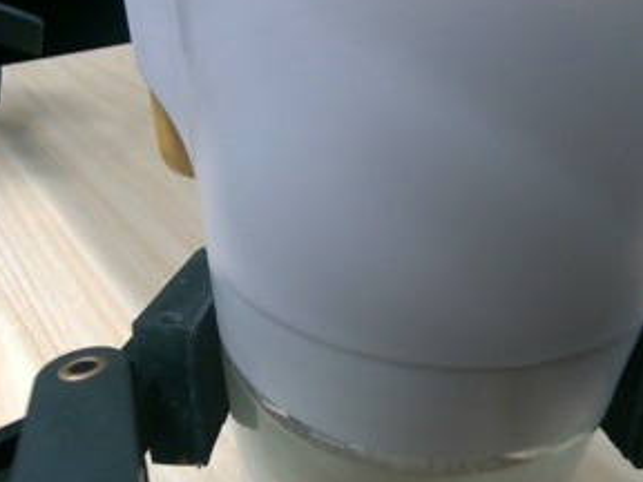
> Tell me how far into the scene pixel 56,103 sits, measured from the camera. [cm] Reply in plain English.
The z-distance from the camera to pixel 56,103 is 39.0 cm.
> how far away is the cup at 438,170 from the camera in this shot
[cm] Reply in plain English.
The cup at 438,170 has a depth from the camera of 4.1 cm.
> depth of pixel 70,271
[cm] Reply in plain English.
From where the picture was taken, pixel 70,271 is about 22.1 cm away.
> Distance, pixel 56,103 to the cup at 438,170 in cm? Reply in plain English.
Measured point to point, pixel 56,103 and the cup at 438,170 are 42.3 cm apart.
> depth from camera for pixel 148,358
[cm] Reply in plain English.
Pixel 148,358 appears at a camera distance of 6.9 cm.
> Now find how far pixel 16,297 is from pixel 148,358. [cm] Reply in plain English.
Pixel 16,297 lies at a distance from pixel 148,358 of about 17.2 cm.
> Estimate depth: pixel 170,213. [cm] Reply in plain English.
Pixel 170,213 appears at a camera distance of 25.7 cm.
